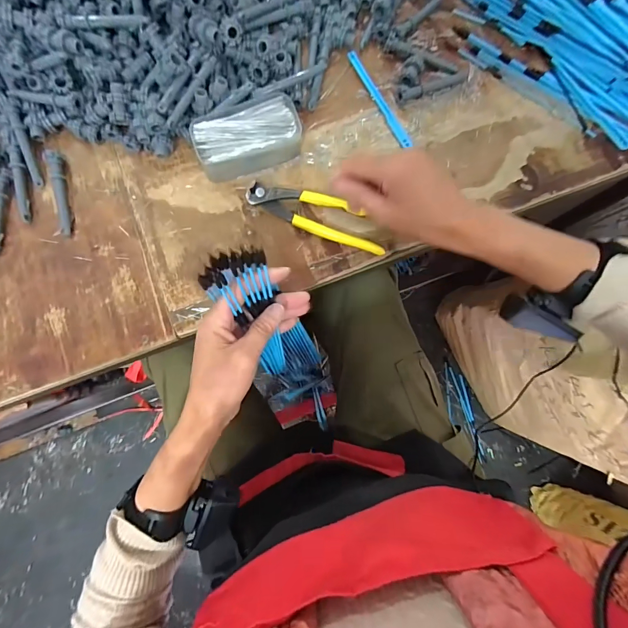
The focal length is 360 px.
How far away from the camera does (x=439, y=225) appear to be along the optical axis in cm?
32.4

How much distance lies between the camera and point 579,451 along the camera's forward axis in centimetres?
71.1

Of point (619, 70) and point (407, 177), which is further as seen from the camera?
point (619, 70)

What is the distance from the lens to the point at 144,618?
0.315 meters

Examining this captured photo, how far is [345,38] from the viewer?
0.436 meters

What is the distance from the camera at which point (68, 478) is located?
1079mm

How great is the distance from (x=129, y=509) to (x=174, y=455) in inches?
2.70

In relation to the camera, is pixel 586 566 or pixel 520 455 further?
pixel 520 455

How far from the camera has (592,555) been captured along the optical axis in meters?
0.201

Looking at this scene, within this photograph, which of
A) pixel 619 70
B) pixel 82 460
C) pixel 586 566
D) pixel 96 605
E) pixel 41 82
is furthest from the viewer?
pixel 82 460

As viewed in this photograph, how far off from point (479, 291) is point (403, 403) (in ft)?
2.187

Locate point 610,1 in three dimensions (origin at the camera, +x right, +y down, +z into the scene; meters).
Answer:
(0.332, -0.352, 0.413)

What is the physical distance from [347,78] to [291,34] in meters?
0.087

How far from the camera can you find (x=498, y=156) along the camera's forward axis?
44.3 cm

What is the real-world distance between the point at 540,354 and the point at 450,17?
1.872 ft

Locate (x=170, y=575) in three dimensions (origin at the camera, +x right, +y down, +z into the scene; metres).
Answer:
(-0.141, 0.254, 0.343)

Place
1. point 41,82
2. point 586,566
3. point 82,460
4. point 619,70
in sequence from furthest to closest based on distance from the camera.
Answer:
point 82,460, point 619,70, point 41,82, point 586,566

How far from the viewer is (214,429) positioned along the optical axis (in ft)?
0.953

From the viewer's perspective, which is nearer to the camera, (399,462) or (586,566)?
(586,566)

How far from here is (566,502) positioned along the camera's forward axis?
1.074 metres

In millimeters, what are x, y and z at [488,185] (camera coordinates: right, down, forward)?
(207, -154, 435)

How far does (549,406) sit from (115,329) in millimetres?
786

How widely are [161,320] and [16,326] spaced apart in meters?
0.154
